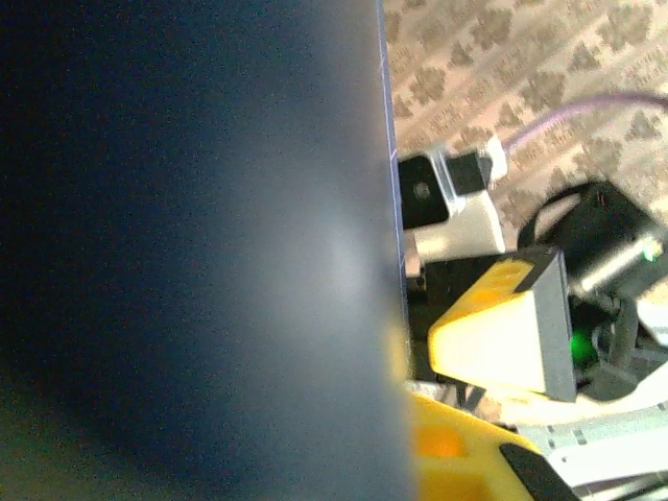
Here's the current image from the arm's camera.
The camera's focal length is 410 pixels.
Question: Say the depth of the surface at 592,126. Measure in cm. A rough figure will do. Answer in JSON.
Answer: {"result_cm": 65}

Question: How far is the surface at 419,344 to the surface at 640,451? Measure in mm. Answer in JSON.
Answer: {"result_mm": 339}

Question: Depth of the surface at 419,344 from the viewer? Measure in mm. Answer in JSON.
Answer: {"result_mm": 229}

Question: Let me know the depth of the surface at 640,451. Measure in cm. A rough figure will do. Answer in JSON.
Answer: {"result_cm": 40}

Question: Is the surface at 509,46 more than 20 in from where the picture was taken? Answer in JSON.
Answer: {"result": true}

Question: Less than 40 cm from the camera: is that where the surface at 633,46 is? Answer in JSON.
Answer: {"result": false}

